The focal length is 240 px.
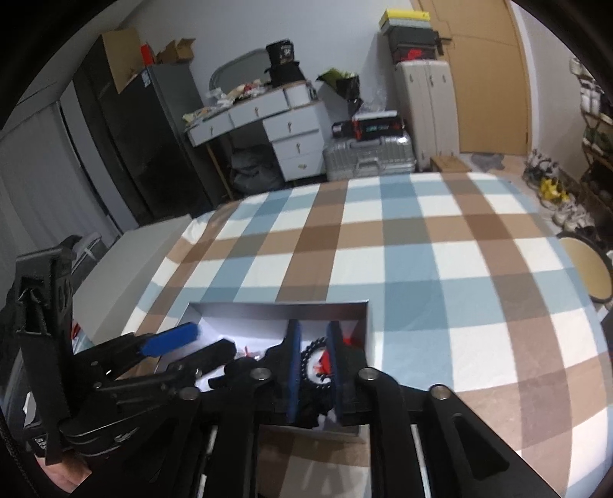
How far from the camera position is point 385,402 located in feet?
0.206

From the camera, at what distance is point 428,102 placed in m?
0.932

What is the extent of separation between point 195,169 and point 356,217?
169.3cm

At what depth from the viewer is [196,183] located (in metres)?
1.631

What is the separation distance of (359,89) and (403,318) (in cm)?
162.0

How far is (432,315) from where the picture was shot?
20.7cm

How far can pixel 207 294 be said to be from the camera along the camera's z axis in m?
0.327

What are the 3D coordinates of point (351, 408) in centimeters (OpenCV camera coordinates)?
(1.2, 4.6, 6.6)

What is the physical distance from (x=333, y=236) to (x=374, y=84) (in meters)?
1.636

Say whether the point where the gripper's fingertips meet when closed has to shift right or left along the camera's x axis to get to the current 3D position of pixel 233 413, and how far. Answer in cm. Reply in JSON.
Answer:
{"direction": "left", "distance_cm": 2.5}

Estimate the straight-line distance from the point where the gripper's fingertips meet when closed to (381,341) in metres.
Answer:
0.104

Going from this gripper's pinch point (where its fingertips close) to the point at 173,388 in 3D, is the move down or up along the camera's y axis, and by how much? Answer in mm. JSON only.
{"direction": "down", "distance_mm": 32}

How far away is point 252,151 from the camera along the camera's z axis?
165.0 centimetres

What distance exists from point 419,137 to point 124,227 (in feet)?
10.657

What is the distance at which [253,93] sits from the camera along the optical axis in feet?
3.853

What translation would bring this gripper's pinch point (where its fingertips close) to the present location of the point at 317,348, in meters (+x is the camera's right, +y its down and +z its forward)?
(0.003, 0.037, 0.075)

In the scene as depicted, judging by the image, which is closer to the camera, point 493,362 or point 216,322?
point 493,362

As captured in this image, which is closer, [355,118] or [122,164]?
[355,118]

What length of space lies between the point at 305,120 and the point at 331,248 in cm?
123.1

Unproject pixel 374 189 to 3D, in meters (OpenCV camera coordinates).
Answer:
(0.114, -0.145, 0.420)

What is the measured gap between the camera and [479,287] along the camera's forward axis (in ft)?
0.686

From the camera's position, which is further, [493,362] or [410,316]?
[410,316]

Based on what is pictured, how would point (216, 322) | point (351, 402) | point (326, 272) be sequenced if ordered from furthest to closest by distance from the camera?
point (326, 272), point (216, 322), point (351, 402)

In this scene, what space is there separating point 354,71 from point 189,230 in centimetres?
163.1

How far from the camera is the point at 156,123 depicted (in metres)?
1.271

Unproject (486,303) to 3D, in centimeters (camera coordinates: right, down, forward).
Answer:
(17.7, 3.8, 19.3)

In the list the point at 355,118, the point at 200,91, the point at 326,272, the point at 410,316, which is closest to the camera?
the point at 410,316
